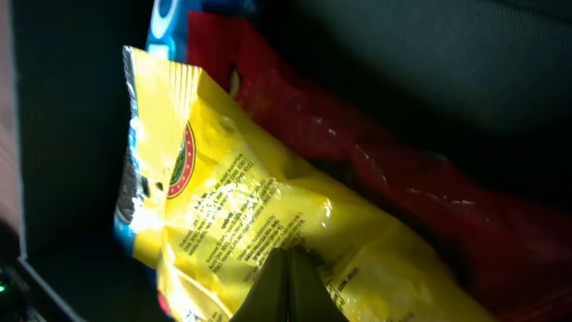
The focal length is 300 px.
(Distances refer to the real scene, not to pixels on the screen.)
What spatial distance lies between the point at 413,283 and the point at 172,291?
81 mm

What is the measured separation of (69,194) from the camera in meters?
0.15

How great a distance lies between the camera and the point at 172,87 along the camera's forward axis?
0.330 ft

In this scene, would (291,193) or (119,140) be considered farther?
(119,140)

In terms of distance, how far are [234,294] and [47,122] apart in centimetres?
10.5

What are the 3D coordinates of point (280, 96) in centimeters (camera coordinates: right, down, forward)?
(-0.2, -2.3, 10.6)

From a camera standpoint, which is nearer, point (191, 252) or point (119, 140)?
point (191, 252)

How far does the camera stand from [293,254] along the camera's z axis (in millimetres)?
84

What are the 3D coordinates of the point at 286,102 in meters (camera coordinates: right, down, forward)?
(0.000, -0.020, 0.105)

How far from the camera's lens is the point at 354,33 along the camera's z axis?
0.395ft

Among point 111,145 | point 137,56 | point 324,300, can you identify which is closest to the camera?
point 324,300

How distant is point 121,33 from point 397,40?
0.379ft

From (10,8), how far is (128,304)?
0.429 ft

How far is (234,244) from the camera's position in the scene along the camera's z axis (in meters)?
0.09

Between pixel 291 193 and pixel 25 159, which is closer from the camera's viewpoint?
pixel 291 193

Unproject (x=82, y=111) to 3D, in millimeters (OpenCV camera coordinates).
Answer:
(-91, -22, 132)

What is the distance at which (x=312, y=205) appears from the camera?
0.270 ft

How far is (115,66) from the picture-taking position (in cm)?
13.4

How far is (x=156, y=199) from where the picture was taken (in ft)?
0.45

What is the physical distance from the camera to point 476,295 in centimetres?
8.9

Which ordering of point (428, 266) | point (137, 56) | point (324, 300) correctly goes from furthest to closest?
1. point (137, 56)
2. point (428, 266)
3. point (324, 300)

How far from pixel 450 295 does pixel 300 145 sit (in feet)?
0.20

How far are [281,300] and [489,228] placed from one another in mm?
64
